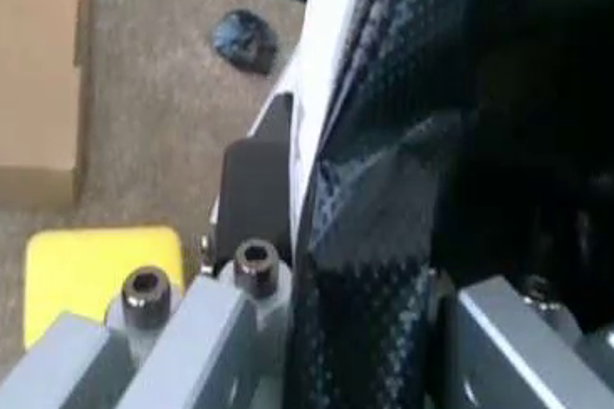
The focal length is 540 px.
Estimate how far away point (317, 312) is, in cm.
8.4
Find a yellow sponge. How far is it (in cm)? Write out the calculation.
Location: (79, 269)
Edge pixels: (26, 293), (177, 238)
Apparent size = sqrt((177 - 26)^2 + (293 - 238)^2) = 161 px
Real size: about 11.1 cm
Distance = focal length * real size / apparent size = 540 * 11.1 / 161 = 37.2 cm
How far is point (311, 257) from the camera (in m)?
0.08
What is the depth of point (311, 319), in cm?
8.4
